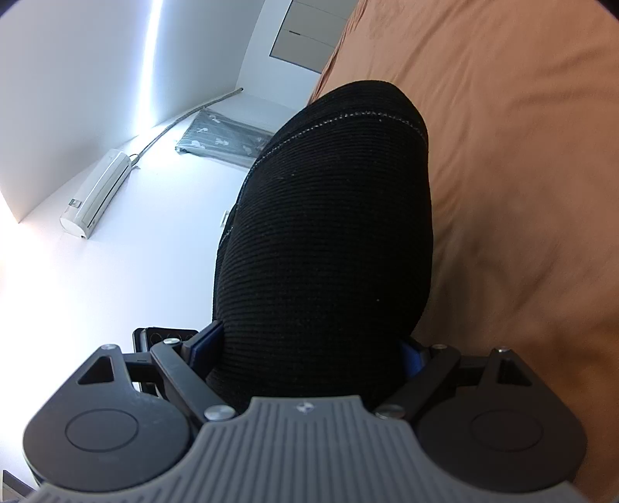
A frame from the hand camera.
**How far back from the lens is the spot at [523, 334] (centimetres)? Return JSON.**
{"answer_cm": 14.5}

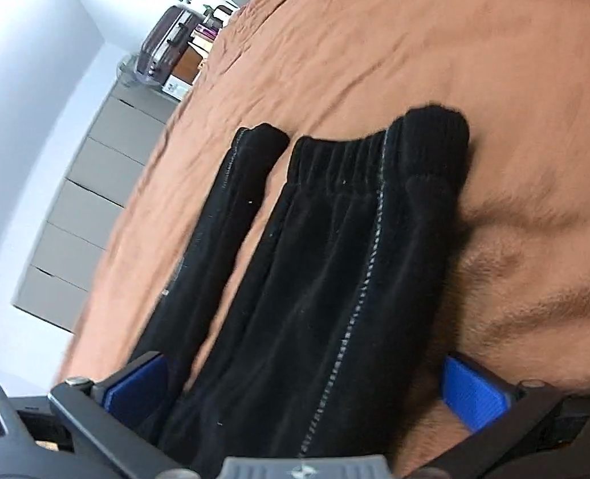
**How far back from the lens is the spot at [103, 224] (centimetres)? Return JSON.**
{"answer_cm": 339.1}

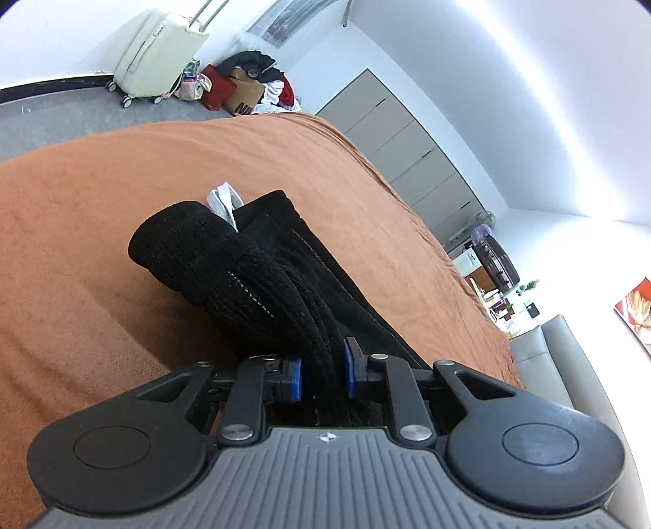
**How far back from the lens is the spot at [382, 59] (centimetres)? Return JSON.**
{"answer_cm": 284.8}

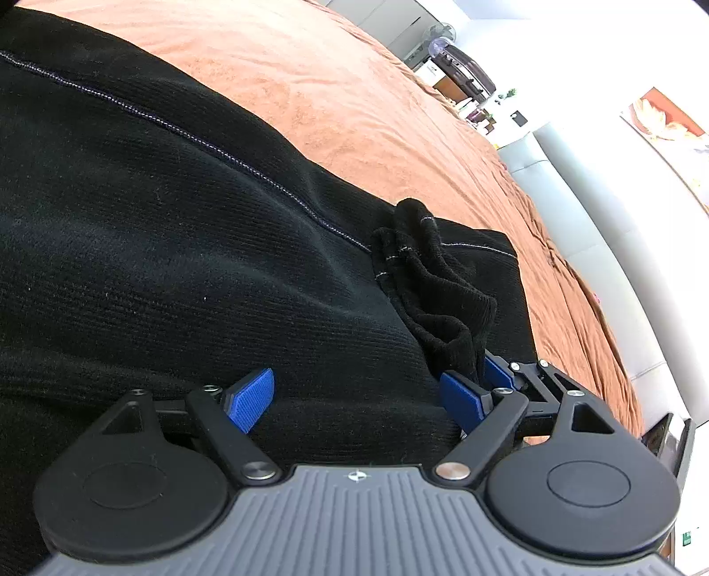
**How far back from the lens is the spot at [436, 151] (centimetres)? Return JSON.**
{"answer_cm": 67.6}

